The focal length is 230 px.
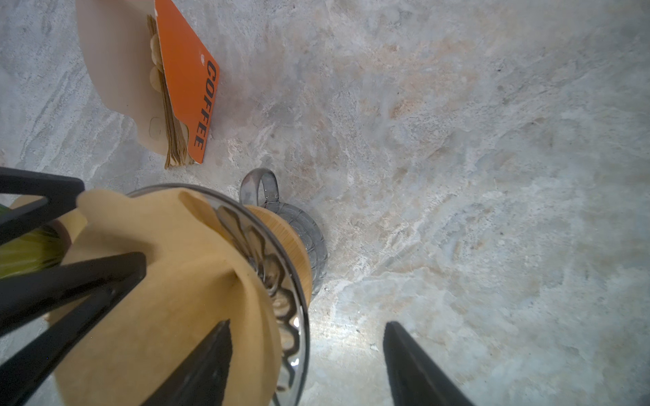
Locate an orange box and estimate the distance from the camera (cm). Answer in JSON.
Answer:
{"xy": [186, 88], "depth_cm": 20.2}

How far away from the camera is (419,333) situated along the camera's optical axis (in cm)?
24.7

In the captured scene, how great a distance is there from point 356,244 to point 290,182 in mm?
98

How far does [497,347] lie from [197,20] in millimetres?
475

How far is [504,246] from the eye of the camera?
0.792ft

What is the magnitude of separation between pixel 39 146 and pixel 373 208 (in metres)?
0.458

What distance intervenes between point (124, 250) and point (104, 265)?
0.036 ft

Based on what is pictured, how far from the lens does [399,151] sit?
0.250 metres

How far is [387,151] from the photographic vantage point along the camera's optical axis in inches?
9.89

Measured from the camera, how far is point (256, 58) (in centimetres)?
26.4

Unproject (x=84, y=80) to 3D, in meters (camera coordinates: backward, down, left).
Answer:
(-0.283, -0.154, 0.323)

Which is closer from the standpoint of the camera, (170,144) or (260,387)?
(260,387)

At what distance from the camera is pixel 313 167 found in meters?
0.257

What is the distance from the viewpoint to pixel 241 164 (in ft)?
0.866

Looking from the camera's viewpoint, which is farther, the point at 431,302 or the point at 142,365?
the point at 431,302

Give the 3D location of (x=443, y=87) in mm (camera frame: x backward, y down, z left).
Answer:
(-247, -112, -121)

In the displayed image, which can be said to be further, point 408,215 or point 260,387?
point 408,215

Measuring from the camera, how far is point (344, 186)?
255mm
